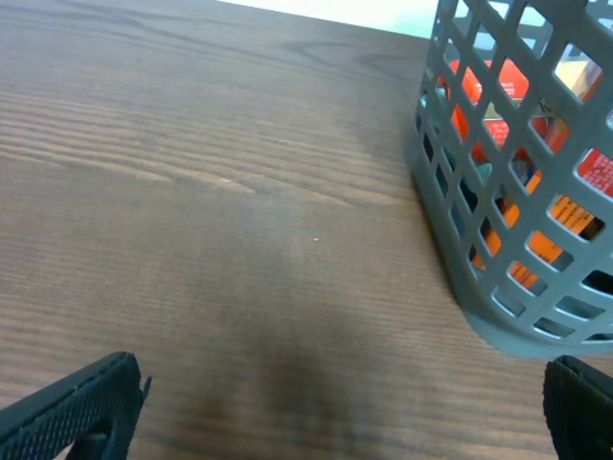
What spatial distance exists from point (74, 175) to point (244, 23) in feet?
1.017

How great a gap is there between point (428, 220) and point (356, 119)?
13.9 cm

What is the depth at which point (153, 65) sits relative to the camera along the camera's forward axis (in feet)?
1.396

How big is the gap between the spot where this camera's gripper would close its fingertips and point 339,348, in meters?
0.149

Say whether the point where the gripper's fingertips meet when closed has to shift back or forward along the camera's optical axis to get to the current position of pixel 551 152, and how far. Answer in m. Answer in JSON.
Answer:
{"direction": "forward", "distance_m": 0.064}

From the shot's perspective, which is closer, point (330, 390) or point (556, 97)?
point (556, 97)

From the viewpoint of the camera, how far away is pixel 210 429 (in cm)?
20.5

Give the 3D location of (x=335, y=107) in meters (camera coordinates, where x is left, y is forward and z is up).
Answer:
(-0.029, 0.411, 0.121)

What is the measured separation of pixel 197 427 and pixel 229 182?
0.178m

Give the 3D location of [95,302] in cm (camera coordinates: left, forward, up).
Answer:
(12.0, 24.6, -4.1)

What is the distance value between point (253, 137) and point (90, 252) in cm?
16.2

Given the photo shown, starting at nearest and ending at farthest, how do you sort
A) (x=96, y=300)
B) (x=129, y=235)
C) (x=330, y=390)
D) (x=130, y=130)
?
(x=330, y=390) < (x=96, y=300) < (x=129, y=235) < (x=130, y=130)

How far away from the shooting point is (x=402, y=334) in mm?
250

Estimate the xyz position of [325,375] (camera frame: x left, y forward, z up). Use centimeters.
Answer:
(-1.1, 22.8, -8.0)

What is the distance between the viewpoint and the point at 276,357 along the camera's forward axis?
0.233 m

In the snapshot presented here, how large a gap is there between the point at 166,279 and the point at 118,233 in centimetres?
5.1

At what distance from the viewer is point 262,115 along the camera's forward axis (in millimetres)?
388

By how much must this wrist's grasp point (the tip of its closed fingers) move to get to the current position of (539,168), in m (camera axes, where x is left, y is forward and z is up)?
(-0.091, 0.072, 0.060)

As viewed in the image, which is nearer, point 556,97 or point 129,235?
point 556,97

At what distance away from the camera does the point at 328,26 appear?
0.542m

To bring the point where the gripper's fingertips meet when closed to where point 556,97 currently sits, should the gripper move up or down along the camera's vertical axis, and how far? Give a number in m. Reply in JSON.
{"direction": "up", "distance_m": 0.085}

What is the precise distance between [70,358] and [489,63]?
26.1 cm

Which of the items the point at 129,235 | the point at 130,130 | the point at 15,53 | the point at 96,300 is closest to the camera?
the point at 96,300

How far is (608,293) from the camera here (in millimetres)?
186

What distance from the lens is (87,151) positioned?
1.084 feet

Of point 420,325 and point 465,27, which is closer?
point 465,27

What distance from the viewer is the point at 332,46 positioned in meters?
0.503
